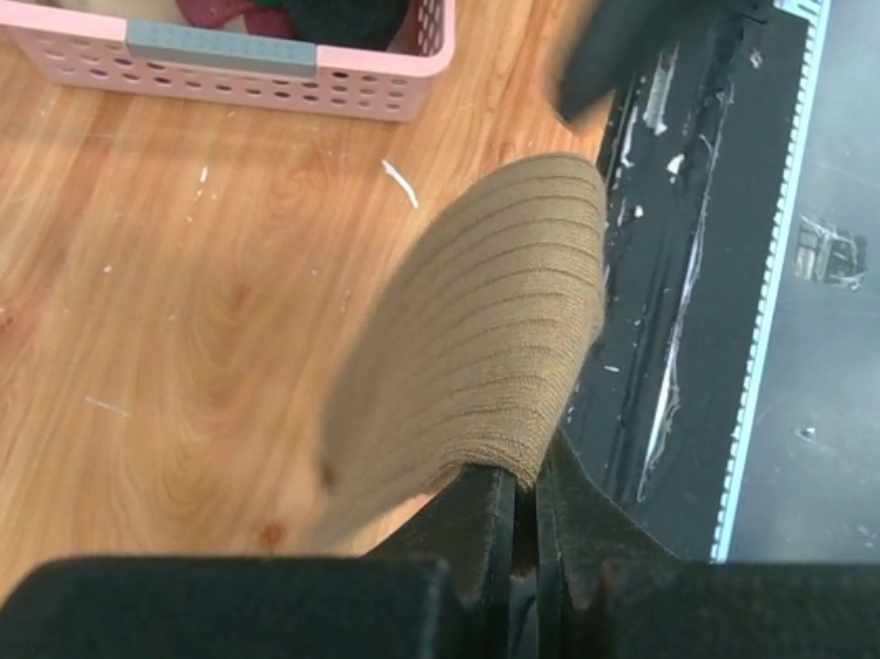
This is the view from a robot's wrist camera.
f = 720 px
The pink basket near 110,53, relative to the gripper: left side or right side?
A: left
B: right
A
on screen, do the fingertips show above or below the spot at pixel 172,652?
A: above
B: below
A
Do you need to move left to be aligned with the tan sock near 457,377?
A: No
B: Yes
B
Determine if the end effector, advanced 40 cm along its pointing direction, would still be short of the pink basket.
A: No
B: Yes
A
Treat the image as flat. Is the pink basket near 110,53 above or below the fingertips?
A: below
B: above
B
